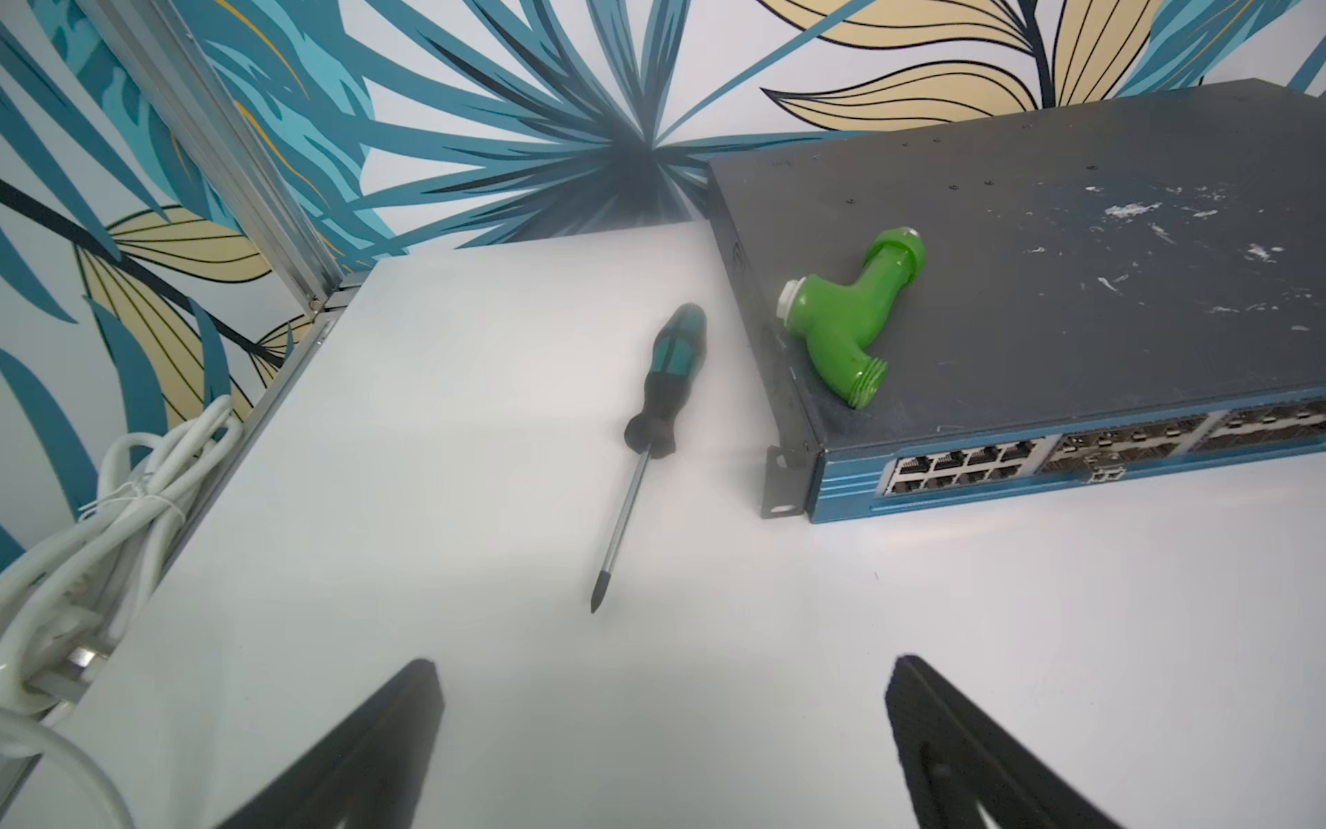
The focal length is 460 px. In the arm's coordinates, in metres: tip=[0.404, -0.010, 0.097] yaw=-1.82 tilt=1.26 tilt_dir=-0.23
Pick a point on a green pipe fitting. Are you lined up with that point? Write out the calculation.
Green pipe fitting: pixel (831, 315)
Going straight down, the gripper lands at: (679, 764)
Gap right in the image ≈ 0.071 m
Gap up in the image ≈ 0.133 m
Image right, in the arm's axes = (cos(yaw), sin(yaw)) = (cos(-1.82), sin(-1.82)) = (-0.247, -0.969)
Image up, in the arm's axes = (-sin(yaw), cos(yaw)) = (0.969, -0.247)
Move = gap right × image right + gap up × image up = 0.071 × (-0.247, -0.969) + 0.133 × (0.969, -0.247) = (0.111, -0.102) m
New position = tip + move = (0.404, -0.010) + (0.111, -0.102) = (0.515, -0.112) m
Distance to move = √(0.111² + (-0.102)²) = 0.151 m
Lined up (within 0.02 m)? 0.151 ≥ 0.02, so no
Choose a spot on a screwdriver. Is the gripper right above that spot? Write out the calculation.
Screwdriver: pixel (679, 343)
Going straight down, the gripper lands at: (679, 764)
Gap right in the image ≈ 0.008 m
Gap up in the image ≈ 0.169 m
Image right, in the arm's axes = (cos(yaw), sin(yaw)) = (cos(-1.82), sin(-1.82)) = (-0.247, -0.969)
Image up, in the arm's axes = (-sin(yaw), cos(yaw)) = (0.969, -0.247)
Move = gap right × image right + gap up × image up = 0.008 × (-0.247, -0.969) + 0.169 × (0.969, -0.247) = (0.162, -0.049) m
New position = tip + move = (0.404, -0.010) + (0.162, -0.049) = (0.566, -0.059) m
Distance to move = √(0.162² + (-0.049)²) = 0.169 m
Lined up (within 0.02 m)? 0.169 ≥ 0.02, so no
